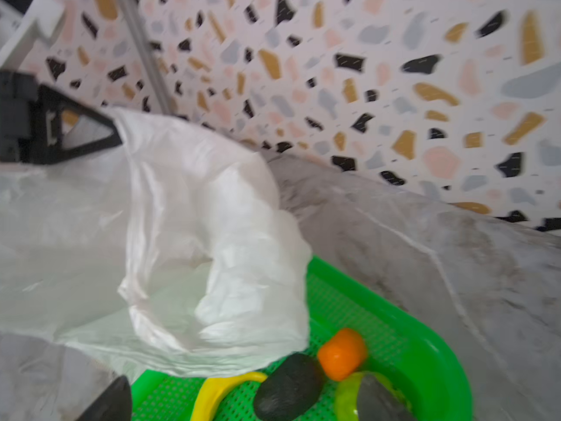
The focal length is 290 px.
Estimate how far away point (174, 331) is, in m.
0.210
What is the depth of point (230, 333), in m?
0.208
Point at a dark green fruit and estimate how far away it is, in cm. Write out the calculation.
Position in the image: (286, 396)
Edge pixels: (261, 420), (318, 363)
Size in pixels = sqrt((318 - 261)^2 + (420 - 363)^2) = 81 px
True size ≈ 8.9 cm
Depth = focal length * true size / size in pixels = 290 * 8.9 / 81 = 31.9 cm
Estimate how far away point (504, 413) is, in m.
0.326
